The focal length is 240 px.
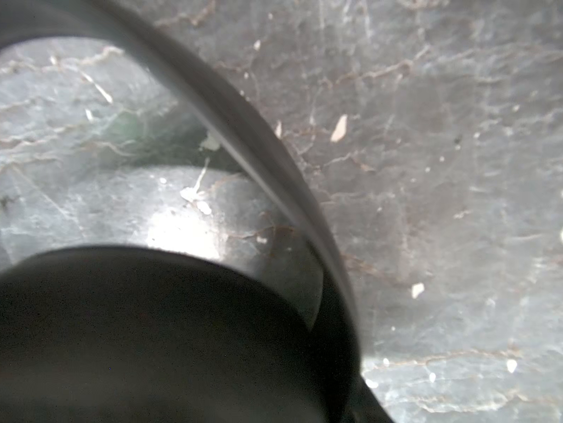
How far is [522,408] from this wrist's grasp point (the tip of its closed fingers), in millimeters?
114

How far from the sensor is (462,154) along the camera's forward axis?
7.0cm

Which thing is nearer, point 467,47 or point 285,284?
point 467,47

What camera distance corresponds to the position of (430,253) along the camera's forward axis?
0.081m

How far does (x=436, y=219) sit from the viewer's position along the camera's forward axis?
77 millimetres

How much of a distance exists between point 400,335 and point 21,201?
139mm

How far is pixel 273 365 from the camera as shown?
0.070m

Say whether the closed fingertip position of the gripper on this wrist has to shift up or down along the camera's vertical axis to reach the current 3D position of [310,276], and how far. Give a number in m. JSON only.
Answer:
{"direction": "up", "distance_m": 0.030}

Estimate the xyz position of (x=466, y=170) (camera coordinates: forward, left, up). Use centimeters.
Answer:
(7.2, -5.7, 1.2)

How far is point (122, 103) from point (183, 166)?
0.072 feet

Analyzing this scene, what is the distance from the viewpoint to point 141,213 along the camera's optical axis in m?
0.077

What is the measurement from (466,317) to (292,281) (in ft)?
0.226

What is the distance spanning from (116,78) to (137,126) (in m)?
0.012

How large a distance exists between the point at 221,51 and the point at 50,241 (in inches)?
3.18

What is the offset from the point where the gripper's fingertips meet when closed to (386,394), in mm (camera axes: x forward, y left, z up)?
(9, -45, -25)

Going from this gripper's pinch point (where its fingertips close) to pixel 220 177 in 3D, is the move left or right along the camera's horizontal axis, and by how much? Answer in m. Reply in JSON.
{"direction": "left", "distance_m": 0.021}

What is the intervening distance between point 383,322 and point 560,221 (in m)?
0.065

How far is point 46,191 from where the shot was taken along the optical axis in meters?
0.075

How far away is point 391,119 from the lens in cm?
6.7

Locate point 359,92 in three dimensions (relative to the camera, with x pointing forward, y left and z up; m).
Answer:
(0.065, -0.022, 0.030)

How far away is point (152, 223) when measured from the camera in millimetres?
78

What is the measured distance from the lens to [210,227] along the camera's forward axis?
7.8 cm

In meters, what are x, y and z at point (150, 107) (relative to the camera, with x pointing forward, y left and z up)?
(0.067, 0.037, 0.027)
